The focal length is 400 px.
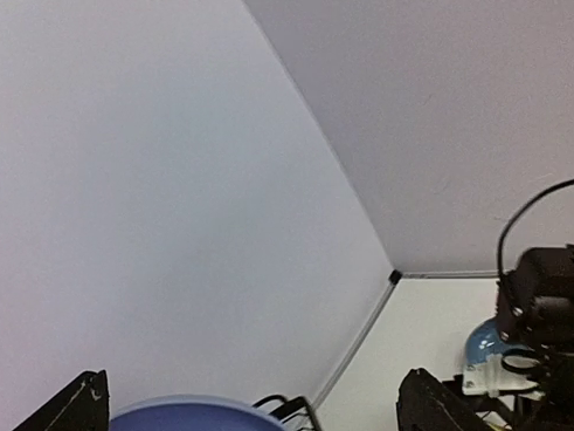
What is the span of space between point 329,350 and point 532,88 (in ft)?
1.94

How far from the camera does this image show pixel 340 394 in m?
0.69

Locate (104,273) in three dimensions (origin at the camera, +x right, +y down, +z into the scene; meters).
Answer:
(-0.241, 0.080, 0.488)

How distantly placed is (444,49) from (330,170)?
340 millimetres

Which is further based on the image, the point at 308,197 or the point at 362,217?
the point at 362,217

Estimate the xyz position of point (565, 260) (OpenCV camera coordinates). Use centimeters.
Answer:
(19.5, 3.4, 23.2)

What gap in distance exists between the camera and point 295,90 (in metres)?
0.76

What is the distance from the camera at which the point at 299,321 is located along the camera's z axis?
71.1 centimetres

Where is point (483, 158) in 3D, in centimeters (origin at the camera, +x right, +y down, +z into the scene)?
(33.9, -9.3, 62.4)

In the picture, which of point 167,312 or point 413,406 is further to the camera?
point 167,312

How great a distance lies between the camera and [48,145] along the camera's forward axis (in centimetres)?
44.8

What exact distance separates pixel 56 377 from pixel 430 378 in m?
0.50

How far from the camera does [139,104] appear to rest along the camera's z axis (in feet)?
1.77

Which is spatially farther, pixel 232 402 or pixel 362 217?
pixel 362 217

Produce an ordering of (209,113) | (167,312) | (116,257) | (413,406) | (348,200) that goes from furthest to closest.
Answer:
(348,200) > (209,113) > (167,312) > (116,257) > (413,406)

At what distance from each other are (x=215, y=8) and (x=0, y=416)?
0.73 meters

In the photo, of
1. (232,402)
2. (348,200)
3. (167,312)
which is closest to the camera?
(232,402)

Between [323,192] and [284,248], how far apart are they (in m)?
0.15

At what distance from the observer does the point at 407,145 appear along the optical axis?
703 millimetres

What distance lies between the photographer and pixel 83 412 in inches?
3.04

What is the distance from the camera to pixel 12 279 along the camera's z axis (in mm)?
404

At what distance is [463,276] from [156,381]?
2.015 ft

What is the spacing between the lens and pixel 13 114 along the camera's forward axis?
0.42 meters
